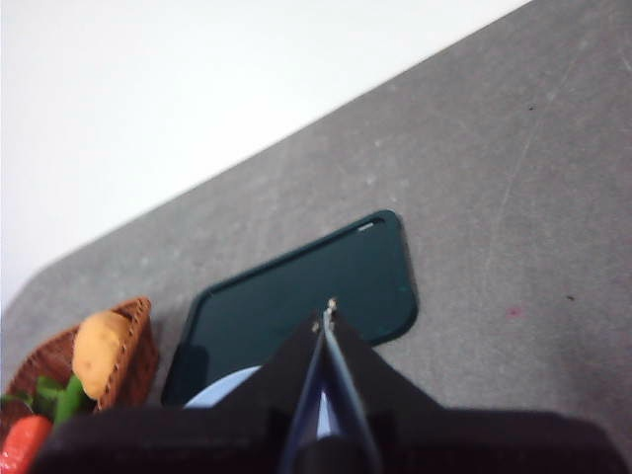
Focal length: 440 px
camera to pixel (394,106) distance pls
25.6 inches
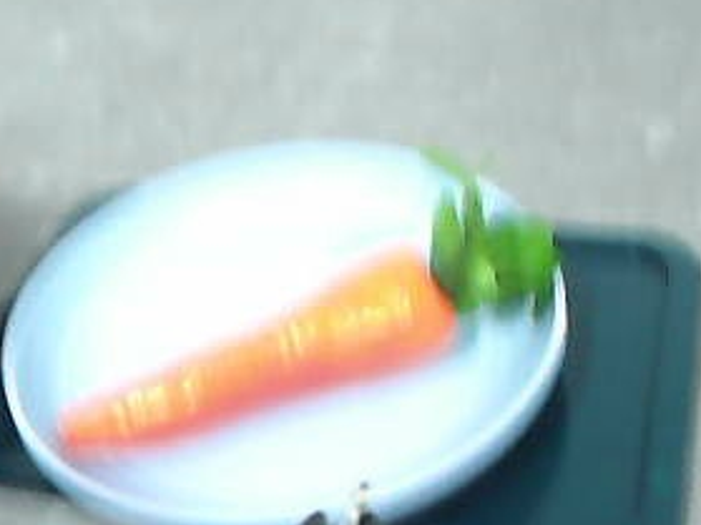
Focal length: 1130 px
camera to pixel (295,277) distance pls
17.5 inches
